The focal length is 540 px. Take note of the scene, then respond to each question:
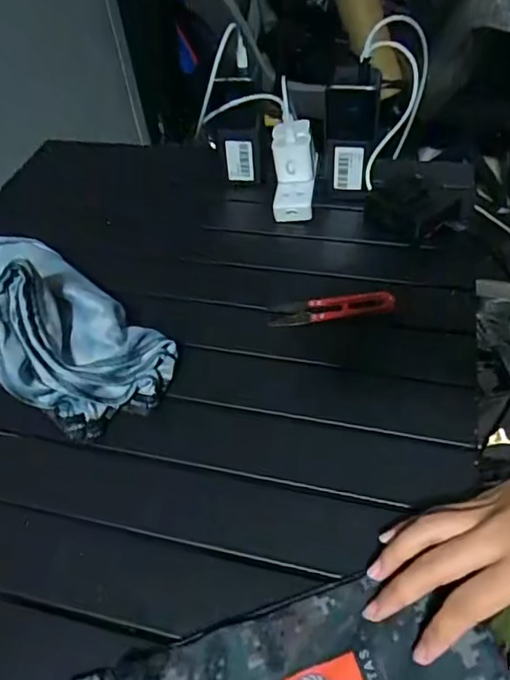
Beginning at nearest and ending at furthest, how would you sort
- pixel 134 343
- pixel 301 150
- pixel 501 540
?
pixel 501 540, pixel 134 343, pixel 301 150

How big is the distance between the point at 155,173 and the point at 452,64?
2.385 ft

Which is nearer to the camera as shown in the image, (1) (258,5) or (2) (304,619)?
(2) (304,619)

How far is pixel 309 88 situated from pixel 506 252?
526mm

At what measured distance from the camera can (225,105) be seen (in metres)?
0.580

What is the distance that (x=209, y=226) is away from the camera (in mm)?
641

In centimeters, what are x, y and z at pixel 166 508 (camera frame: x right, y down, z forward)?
(-6.4, 12.3, 39.8)

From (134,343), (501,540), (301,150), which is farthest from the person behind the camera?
(301,150)

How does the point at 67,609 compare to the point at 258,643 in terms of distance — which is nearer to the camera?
the point at 258,643

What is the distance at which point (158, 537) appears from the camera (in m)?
0.381

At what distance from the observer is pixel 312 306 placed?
515 millimetres

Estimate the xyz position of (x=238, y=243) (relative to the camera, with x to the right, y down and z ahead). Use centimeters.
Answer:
(-1.9, -11.4, 64.2)

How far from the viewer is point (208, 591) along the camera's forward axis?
0.358m

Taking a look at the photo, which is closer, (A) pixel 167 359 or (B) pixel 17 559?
(B) pixel 17 559

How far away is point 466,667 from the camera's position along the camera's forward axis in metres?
0.308

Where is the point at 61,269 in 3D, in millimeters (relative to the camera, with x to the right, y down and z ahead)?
(-182, -66, 513)

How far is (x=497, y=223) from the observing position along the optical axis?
1150mm

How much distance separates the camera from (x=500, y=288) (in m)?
1.074

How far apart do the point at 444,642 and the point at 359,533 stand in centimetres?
8.9

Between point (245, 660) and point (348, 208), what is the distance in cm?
47.3

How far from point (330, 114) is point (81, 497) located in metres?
1.000

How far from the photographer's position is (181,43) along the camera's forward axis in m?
1.099

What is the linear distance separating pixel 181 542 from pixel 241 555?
43 millimetres
